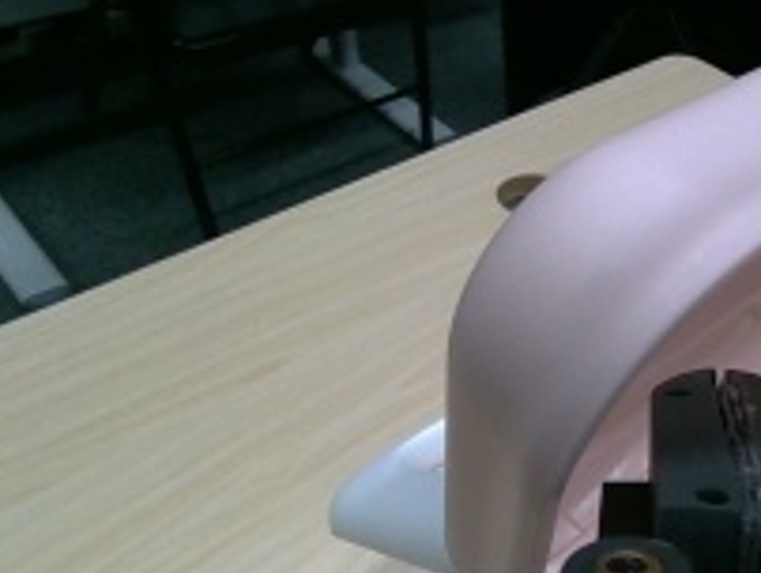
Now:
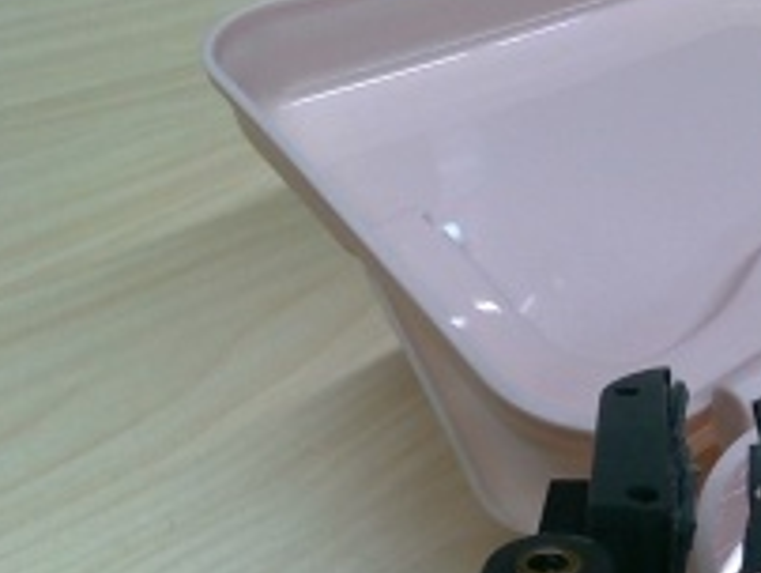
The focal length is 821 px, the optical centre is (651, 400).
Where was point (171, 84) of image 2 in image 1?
[182, 389]
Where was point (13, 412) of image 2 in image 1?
out of view
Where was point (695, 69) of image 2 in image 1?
hidden
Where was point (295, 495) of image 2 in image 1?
out of view
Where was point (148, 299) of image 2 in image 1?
out of view
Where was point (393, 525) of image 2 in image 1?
out of view
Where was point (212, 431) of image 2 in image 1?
out of view
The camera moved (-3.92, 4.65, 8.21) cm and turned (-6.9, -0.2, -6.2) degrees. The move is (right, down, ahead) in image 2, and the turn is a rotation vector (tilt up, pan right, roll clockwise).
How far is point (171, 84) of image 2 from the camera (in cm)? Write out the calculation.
Same point in image 1: (182, 389)
Lens distortion: small
Corrected for the turn = (182, 389) rotated by (6.9, 0.2, 6.2) degrees = (189, 239)
Parallax in y = 239 - 84 = 155 px
Pixels from centre = 239 - 400 = -161 px
Depth = (focal length × move down - pixels from centre × move ahead) / parallax = (821 × 4.65 - (-161) × 8.21) / 155 = (3817.65 - (-1321.81)) / 155 = 5139.46 / 155 = 33.2 cm
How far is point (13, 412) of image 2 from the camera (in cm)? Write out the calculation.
Same point in image 1: out of view, so can't triangulate
Depth by eye ≈ 24.2 cm
